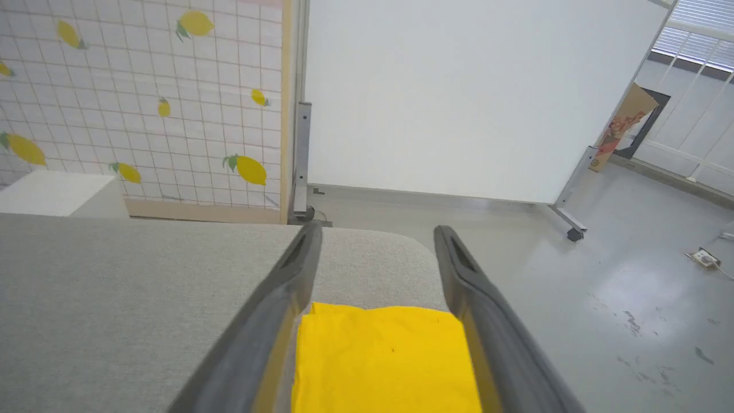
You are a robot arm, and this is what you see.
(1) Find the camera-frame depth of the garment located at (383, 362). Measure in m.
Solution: 0.232
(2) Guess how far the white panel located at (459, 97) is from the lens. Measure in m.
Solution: 0.965
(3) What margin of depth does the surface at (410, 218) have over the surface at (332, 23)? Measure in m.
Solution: 0.353
